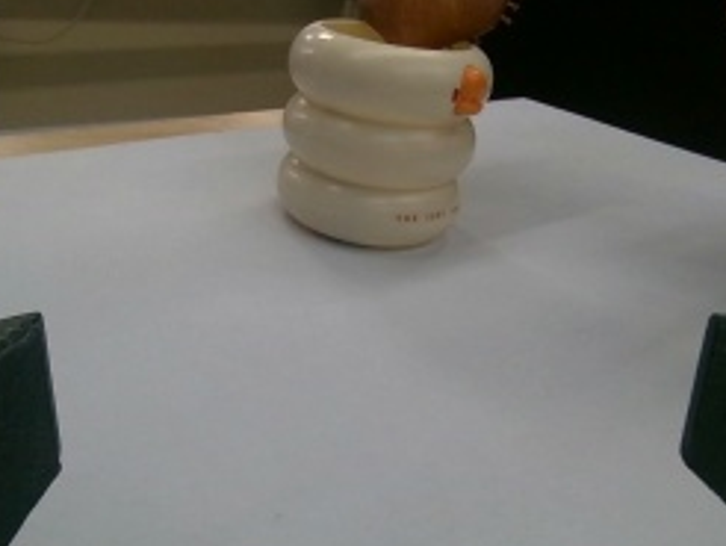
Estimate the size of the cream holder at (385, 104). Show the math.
True size ≈ 9.3 cm
Edges: (354, 240), (395, 46)
Size in pixels = √((395 − 354)² + (240 − 46)²) = 198 px
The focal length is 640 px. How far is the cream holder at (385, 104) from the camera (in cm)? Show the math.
Distance = focal length × true size / size in pixels = 640 × 9.3 / 198 = 30.1 cm
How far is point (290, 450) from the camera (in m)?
0.211
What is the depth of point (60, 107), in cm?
152.5
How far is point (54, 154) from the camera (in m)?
0.413
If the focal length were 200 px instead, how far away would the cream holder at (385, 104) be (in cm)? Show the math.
Distance = focal length × true size / size in pixels = 200 × 9.3 / 198 = 9.4 cm
